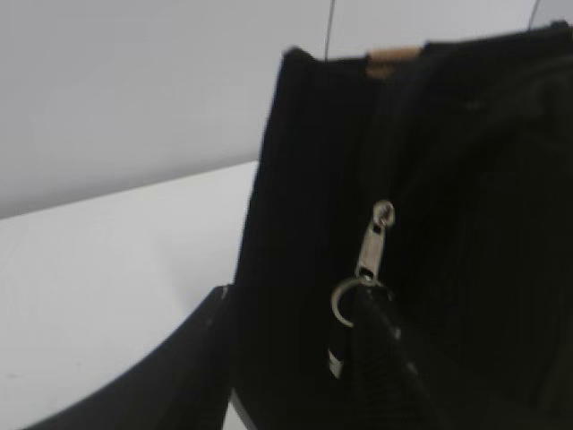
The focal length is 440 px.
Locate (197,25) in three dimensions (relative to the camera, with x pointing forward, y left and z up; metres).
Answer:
(0.411, 0.085, 0.165)

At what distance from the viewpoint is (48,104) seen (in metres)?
0.374

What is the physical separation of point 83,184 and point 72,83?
9.4 cm

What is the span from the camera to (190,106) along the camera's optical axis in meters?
0.445

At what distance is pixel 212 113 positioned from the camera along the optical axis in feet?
1.512

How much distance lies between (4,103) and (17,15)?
0.069m

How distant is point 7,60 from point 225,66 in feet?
0.613

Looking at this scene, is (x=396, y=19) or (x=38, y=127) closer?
(x=38, y=127)

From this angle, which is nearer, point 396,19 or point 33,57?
point 33,57

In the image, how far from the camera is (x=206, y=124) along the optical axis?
46.3 cm

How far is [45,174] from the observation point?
1.287ft

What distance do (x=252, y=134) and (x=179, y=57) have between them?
0.389 feet

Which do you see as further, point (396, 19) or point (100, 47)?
point (396, 19)

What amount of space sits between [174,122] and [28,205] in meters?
0.153

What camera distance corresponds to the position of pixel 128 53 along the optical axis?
390 millimetres

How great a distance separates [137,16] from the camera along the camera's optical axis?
0.379 meters

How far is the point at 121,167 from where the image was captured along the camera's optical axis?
0.434 metres

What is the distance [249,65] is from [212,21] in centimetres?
5.9

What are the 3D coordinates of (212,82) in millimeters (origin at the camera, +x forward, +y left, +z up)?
(447, 78, 121)

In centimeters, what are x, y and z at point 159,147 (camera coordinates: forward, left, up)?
(44.8, 13.2, 5.6)

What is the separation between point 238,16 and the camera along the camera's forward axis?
43.0 cm
